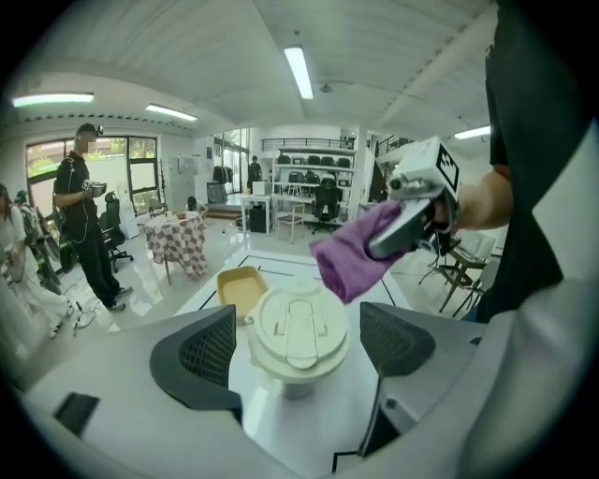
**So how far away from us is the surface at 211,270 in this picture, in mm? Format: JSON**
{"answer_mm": 1716}

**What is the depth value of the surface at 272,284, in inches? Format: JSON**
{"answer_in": 16.7}

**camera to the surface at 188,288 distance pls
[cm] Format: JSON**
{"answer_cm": 134.2}

